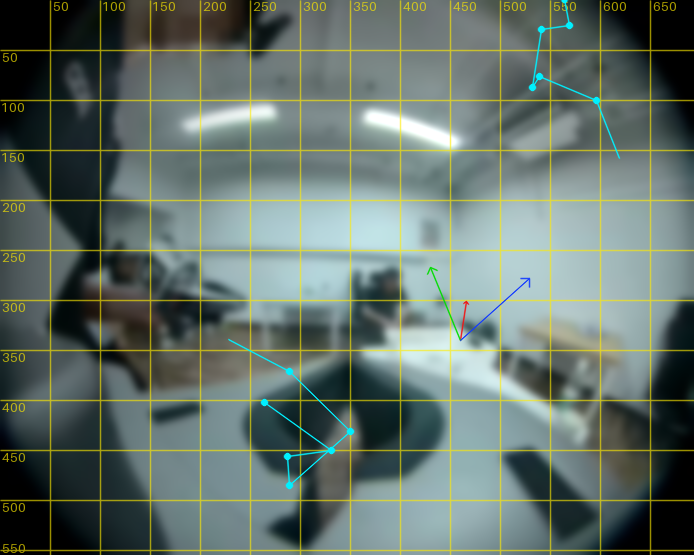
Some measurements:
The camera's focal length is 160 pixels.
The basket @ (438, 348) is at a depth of 0.63 m.
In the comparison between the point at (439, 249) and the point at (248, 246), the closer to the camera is the point at (248, 246).
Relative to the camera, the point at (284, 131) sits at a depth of 1.97 m.
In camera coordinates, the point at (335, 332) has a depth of 2.07 m.
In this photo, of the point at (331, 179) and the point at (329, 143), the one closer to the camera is the point at (329, 143).
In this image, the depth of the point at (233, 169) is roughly 2.49 m.
